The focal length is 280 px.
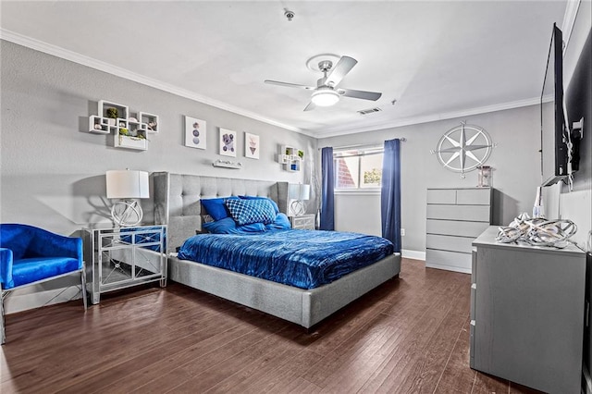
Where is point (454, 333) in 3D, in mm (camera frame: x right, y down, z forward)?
(1230, 1058, 2197)

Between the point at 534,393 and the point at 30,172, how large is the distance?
408 cm

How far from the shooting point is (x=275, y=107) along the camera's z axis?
175 inches

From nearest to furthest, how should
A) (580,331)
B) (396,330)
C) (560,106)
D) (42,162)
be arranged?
(580,331) → (560,106) → (396,330) → (42,162)

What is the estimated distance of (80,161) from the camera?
2904 millimetres

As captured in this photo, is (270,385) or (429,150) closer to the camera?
(270,385)

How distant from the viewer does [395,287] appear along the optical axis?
131 inches

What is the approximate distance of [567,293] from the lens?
4.79 ft

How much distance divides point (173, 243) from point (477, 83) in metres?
4.17

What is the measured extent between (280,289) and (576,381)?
1.78m

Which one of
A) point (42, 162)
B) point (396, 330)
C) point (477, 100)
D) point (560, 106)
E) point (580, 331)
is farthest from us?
point (477, 100)

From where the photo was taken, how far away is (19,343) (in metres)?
1.97

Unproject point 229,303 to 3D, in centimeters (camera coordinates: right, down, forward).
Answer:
(-64, 104, 276)

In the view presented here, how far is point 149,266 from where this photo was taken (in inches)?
130

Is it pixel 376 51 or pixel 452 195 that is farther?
pixel 452 195

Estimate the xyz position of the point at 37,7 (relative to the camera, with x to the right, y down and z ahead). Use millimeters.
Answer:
(-1967, -1439, 2156)

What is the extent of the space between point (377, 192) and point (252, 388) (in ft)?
14.5

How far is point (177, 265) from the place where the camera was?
10.7 feet

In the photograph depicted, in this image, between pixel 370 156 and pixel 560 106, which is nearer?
pixel 560 106

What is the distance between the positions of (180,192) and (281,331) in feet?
7.37

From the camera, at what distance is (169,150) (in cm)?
369

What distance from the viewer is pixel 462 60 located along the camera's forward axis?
9.43 feet

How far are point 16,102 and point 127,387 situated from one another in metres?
2.66
